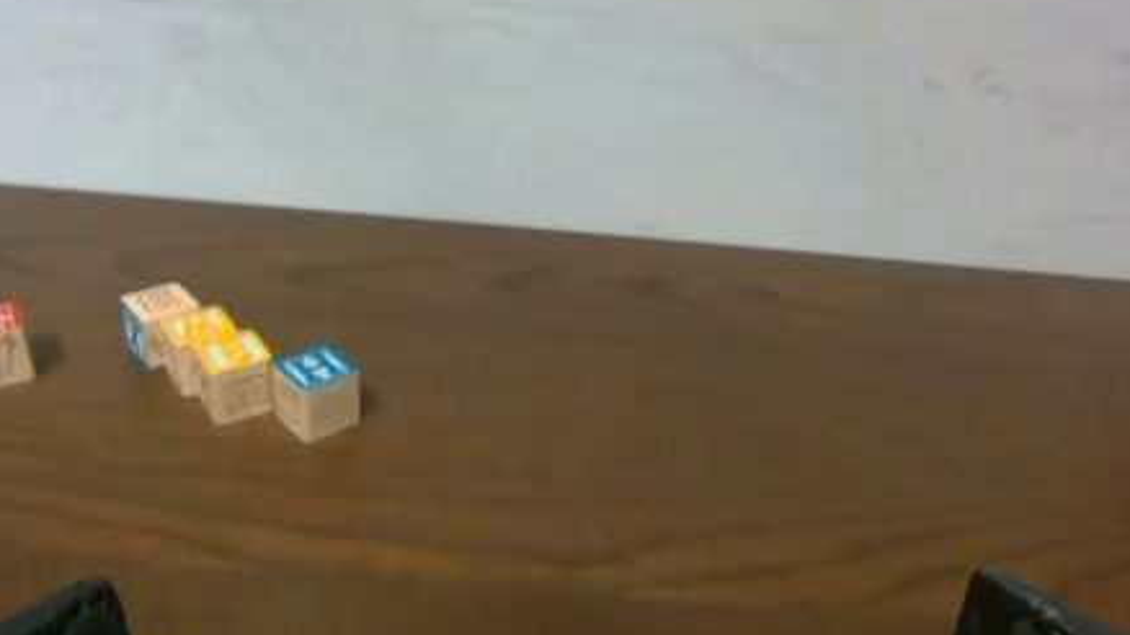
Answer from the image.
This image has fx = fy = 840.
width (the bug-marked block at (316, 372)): 4.0 centimeters.
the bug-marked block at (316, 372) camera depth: 37.9 centimeters.
